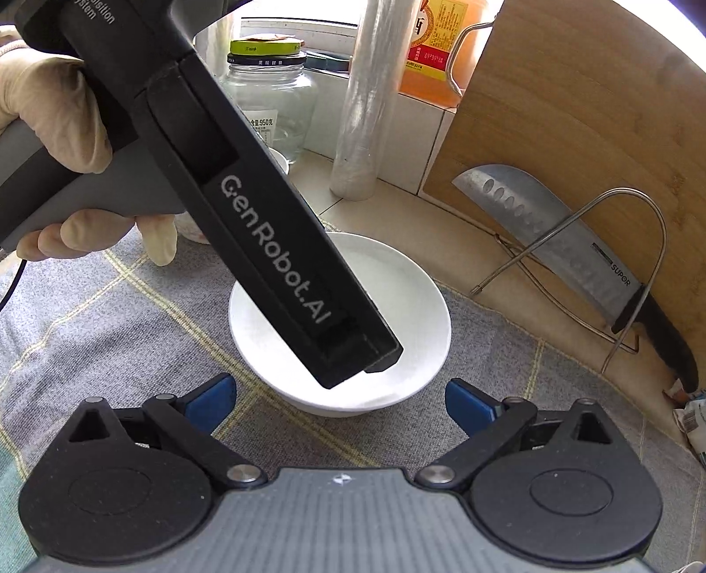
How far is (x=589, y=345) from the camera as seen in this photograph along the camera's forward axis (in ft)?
0.800

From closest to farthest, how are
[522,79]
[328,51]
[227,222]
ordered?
[227,222], [522,79], [328,51]

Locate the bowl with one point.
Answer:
(411, 309)

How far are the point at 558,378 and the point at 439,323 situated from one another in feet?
0.459

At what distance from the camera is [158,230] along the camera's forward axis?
0.101 m

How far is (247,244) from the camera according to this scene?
6.3 centimetres

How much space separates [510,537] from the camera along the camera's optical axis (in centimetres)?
3.4

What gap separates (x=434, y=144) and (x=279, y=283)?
12.13 inches

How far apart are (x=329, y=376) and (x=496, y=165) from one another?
0.697ft

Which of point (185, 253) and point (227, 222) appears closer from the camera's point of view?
point (227, 222)

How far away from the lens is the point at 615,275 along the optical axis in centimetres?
18.5

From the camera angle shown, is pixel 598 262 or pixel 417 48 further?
pixel 417 48

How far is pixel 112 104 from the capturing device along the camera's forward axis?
6.1 cm

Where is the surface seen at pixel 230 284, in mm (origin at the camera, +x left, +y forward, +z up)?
(78, 222, 12)

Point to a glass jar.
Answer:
(269, 102)

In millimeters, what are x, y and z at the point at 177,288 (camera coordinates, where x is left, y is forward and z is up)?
(116, 213, 10)

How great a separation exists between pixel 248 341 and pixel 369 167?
0.227 m

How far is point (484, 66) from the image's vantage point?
0.612ft

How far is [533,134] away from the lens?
0.190 m
